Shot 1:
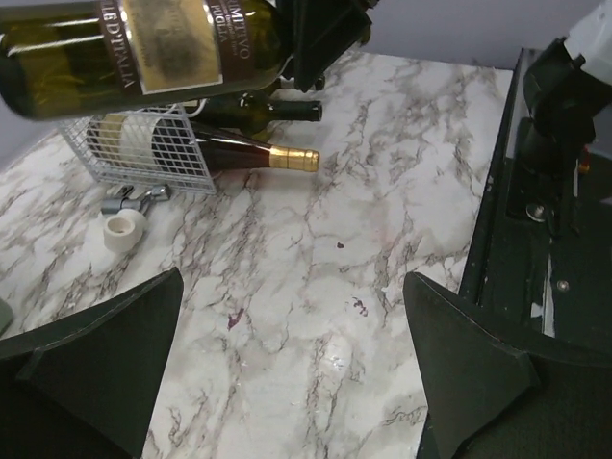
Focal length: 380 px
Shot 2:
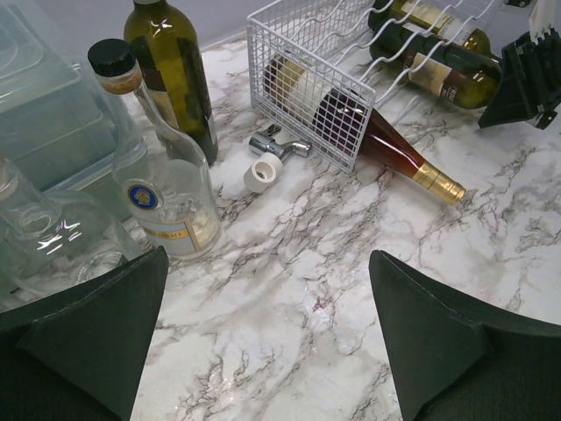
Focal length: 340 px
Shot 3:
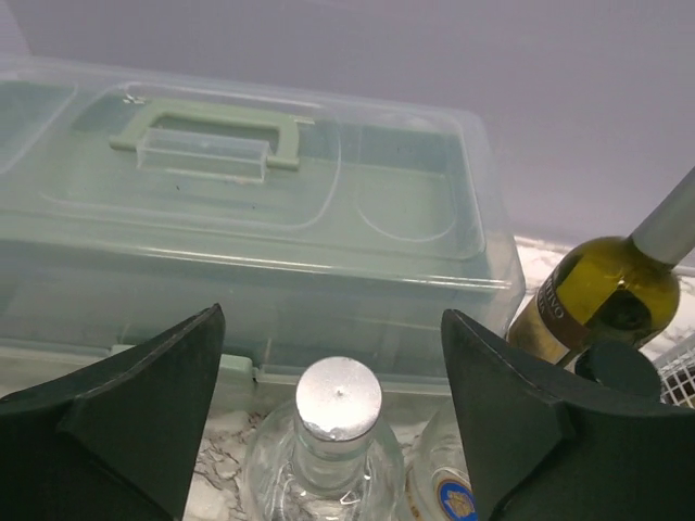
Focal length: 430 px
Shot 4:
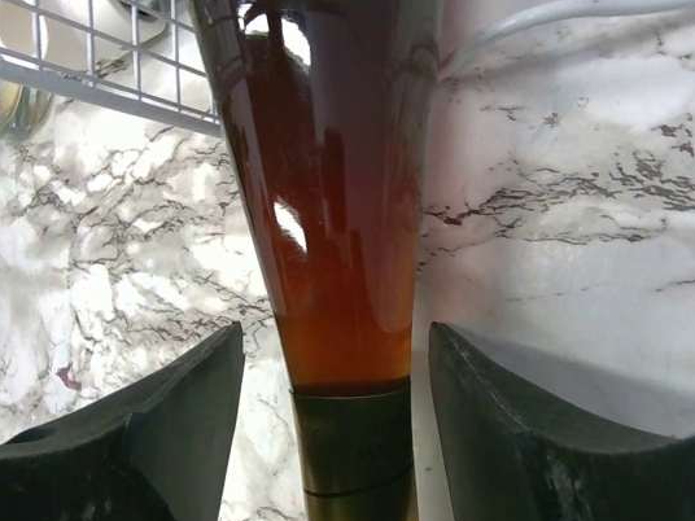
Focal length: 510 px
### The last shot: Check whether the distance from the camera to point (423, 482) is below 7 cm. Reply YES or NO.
NO

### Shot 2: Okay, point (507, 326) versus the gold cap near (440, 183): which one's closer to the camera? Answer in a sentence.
Between the gold cap near (440, 183) and point (507, 326), the nearer to the camera turns out to be point (507, 326).

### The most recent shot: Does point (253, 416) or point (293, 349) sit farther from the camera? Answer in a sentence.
Given point (253, 416) and point (293, 349), the farther one from the lens is point (253, 416).

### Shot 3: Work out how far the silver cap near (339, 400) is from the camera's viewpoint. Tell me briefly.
The silver cap near (339, 400) sits 15.3 cm from the camera.

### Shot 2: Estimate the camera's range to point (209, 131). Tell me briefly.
From the lens, point (209, 131) is about 44.8 cm away.

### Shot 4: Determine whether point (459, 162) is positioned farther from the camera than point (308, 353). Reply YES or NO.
YES

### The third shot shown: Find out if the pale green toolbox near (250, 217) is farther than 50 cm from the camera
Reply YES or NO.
NO

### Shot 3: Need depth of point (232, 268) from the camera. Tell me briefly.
Measured from the camera, point (232, 268) is 23.1 cm away.

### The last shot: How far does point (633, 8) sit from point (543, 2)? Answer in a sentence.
The segment joining point (543, 2) and point (633, 8) has a length of 2.5 cm.

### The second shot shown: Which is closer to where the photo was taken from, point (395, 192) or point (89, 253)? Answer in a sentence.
Between point (89, 253) and point (395, 192), the nearer to the camera turns out to be point (89, 253).

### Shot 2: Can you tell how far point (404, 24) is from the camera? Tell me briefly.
The range from the camera to point (404, 24) is 55.6 cm.

